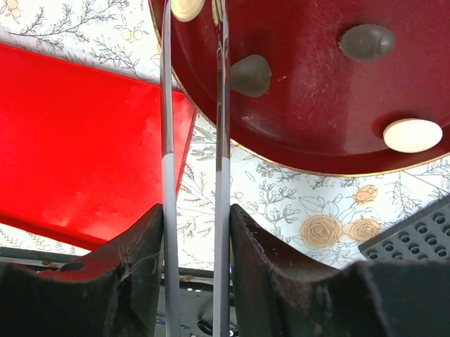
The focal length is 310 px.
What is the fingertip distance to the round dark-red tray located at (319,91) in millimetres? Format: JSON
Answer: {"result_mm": 165}
